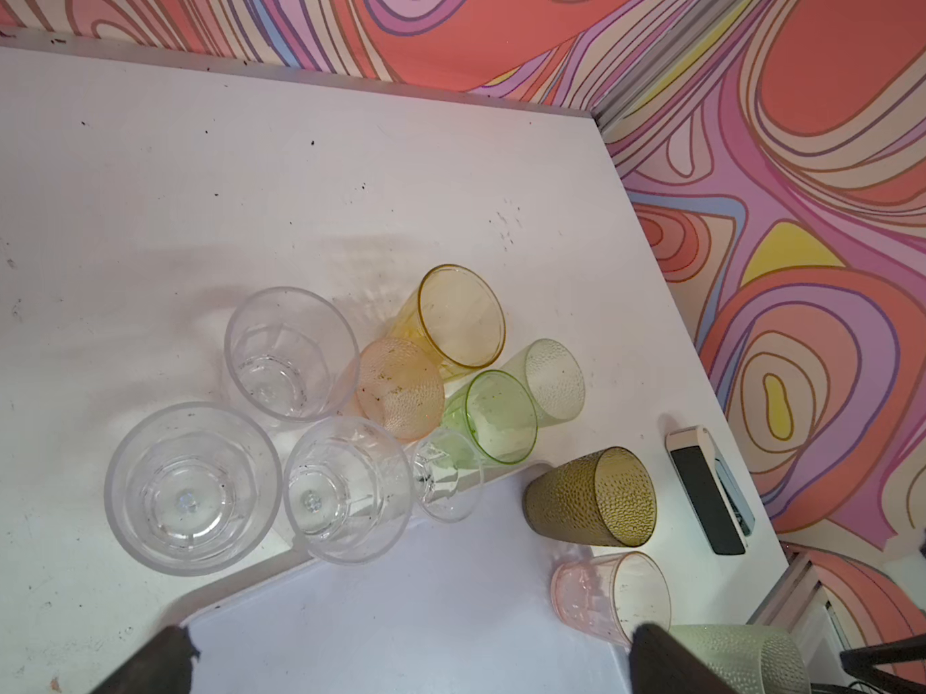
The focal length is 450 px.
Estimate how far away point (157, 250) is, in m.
0.342
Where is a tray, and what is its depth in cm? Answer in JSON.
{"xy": [399, 680], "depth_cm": 34.1}
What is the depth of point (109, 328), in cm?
31.3
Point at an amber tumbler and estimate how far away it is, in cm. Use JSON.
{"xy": [588, 503], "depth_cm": 36.3}
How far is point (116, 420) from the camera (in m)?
0.301
